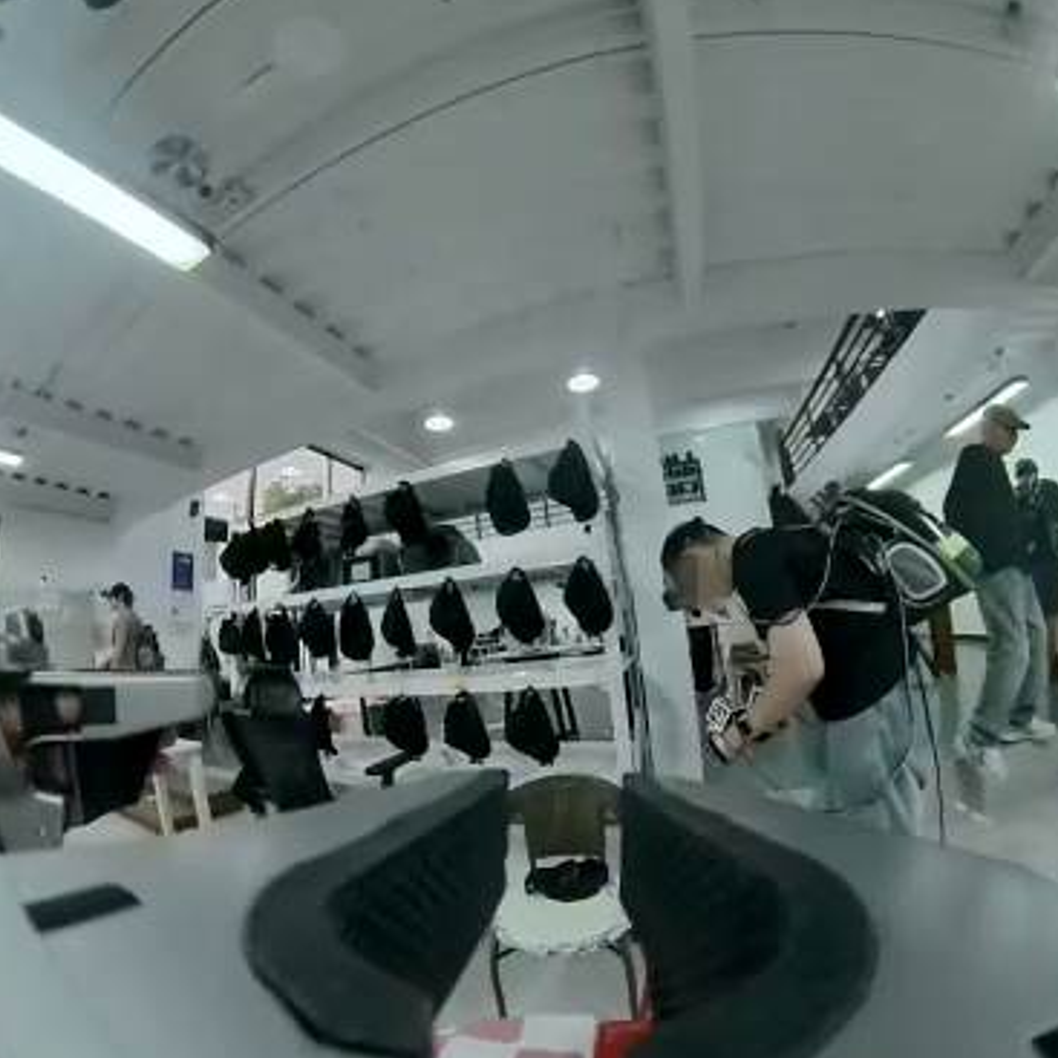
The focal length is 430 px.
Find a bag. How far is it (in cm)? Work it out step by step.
Pixel: (517, 606)
Edges: (504, 578), (532, 642)
Size in pixels = √((532 − 504)² + (642 − 578)²) = 70 px
Real size ≈ 23.7 cm
Depth = focal length × real size / size in pixels = 430 × 23.7 / 70 = 145.6 cm
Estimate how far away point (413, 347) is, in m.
2.378
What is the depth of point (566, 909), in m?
0.984
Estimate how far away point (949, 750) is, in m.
1.552
